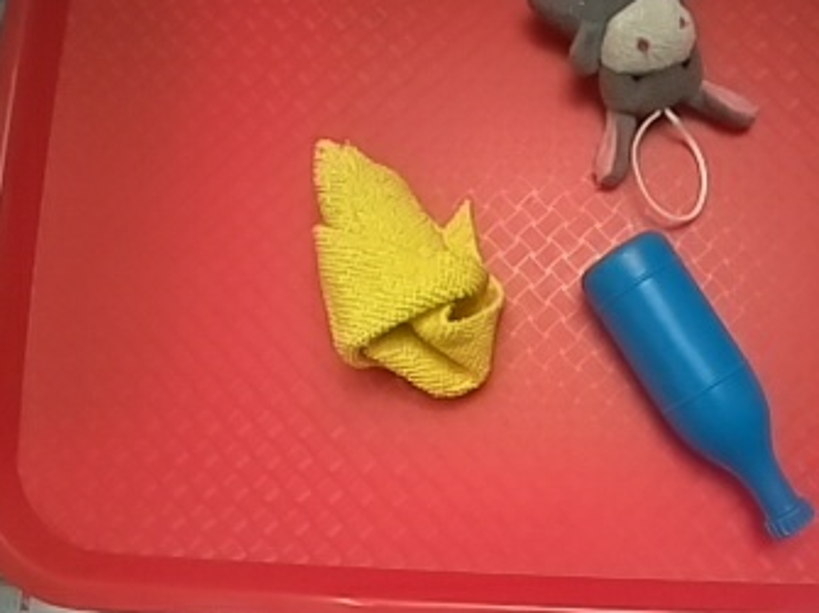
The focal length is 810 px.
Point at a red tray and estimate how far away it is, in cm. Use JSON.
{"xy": [35, 225], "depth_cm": 30.1}
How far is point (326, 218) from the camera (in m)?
0.28
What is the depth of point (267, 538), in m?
0.29
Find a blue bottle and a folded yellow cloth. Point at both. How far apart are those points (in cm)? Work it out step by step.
Blue bottle: pixel (690, 374), depth ≈ 25.9 cm
Folded yellow cloth: pixel (402, 269), depth ≈ 26.9 cm
Difference in the image plane ≈ 10.0 cm
Depth difference = 26.9 − 25.9 = 1.0 cm
Straight-line distance = √(difference in the image plane² + depth difference²) = √(10.0² + 1.0²) = 10.0 cm
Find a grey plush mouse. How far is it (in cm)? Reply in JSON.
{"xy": [641, 37], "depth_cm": 27.3}
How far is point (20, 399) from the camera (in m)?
0.29
